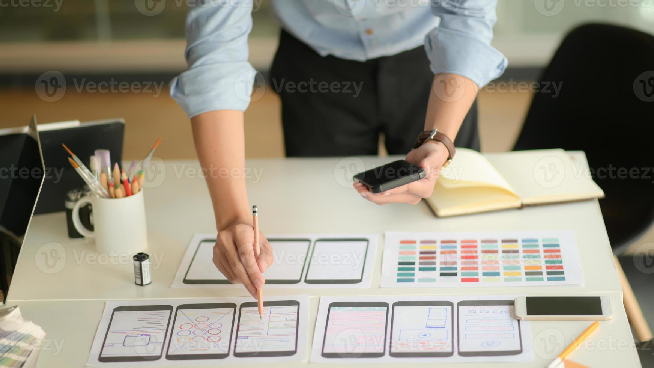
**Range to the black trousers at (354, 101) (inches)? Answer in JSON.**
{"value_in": 75.4}

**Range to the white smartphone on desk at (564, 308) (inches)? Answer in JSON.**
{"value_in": 54.5}

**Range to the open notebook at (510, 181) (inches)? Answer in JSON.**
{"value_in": 67.5}

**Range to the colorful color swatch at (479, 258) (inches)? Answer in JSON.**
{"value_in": 59.6}

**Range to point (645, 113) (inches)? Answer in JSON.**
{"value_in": 74.1}

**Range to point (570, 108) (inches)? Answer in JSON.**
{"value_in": 81.1}

